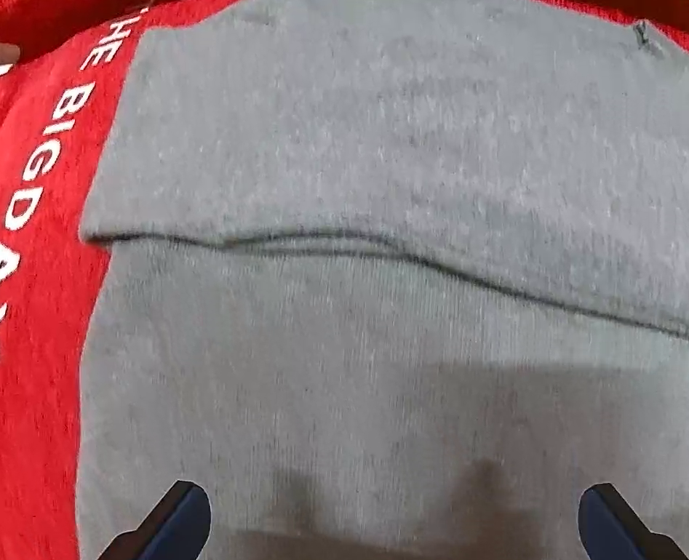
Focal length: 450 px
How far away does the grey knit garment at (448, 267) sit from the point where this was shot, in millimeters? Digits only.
174
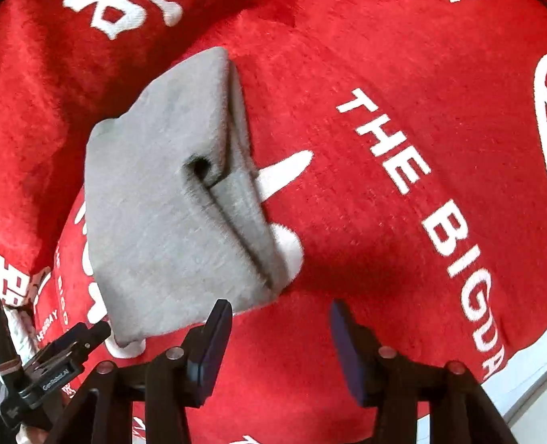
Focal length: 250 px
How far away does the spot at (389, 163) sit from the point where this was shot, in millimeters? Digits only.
170
